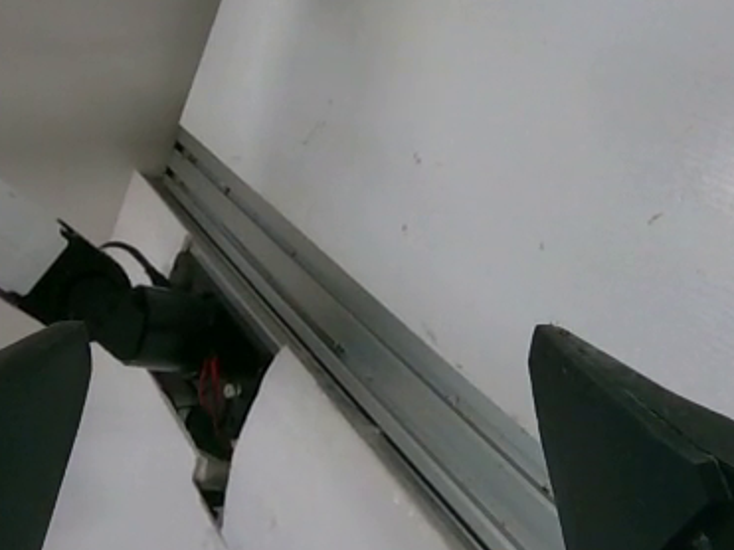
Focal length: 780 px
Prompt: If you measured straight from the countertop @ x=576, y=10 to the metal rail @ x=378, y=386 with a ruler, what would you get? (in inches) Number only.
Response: 8.9

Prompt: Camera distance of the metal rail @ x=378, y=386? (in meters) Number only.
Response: 0.451

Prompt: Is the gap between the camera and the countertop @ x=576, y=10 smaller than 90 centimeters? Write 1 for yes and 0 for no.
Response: 1

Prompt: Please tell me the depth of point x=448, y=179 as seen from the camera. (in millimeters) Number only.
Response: 424

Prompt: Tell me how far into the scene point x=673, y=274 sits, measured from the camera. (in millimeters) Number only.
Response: 306

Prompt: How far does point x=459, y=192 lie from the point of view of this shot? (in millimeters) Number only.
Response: 414

